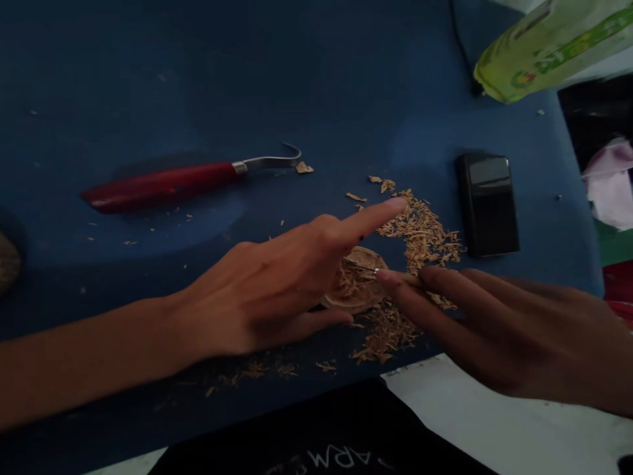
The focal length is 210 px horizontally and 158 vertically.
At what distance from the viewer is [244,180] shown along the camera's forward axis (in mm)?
171

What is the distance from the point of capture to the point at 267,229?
176 millimetres

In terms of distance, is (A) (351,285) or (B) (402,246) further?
(B) (402,246)

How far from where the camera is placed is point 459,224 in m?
0.257

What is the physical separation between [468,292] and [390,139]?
0.216 metres

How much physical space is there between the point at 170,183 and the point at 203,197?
0.029 metres

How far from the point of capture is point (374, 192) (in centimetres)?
21.6

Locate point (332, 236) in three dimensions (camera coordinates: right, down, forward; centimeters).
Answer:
(0.7, 0.0, 9.6)

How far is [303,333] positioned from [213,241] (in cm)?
11.3

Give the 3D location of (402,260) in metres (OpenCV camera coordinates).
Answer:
(0.092, 0.032, 0.224)

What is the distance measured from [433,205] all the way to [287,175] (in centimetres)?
17.5

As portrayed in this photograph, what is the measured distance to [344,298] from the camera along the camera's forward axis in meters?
0.189

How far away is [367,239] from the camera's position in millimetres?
208

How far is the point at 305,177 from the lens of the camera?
192 millimetres

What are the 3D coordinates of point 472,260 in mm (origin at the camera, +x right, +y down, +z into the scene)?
(190, 37, 259)

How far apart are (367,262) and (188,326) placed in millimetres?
145

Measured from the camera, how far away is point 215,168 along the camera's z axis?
0.475ft

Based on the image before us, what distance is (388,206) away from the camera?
0.103 meters

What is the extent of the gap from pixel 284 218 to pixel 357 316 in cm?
14.3
